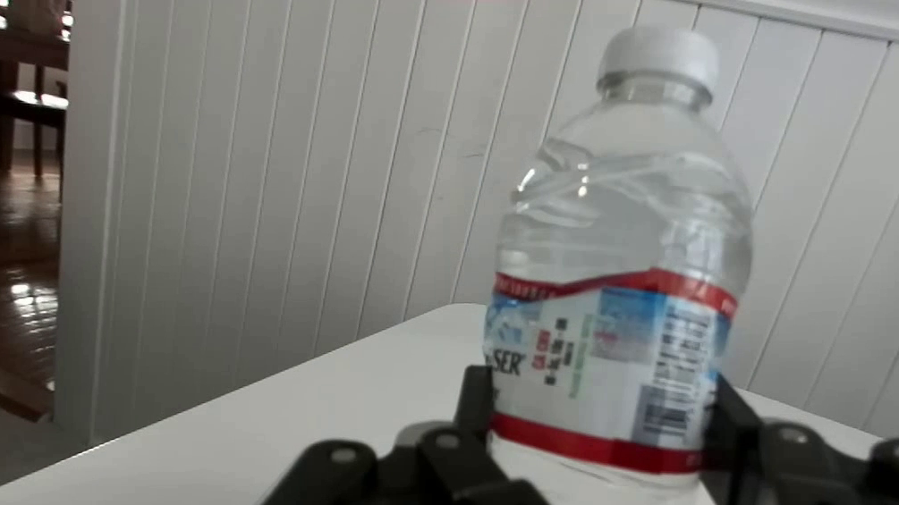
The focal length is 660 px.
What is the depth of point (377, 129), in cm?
113.4
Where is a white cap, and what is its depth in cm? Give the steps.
Pixel: (660, 56)
Edges: (605, 50), (718, 63)
Size in the image = √((718 - 605)² + (63 - 50)²) = 114 px
True size ≈ 2.7 cm
Depth = focal length × true size / size in the image = 660 × 2.7 / 114 = 15.6 cm
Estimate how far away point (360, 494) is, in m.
0.108
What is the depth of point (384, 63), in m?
1.106
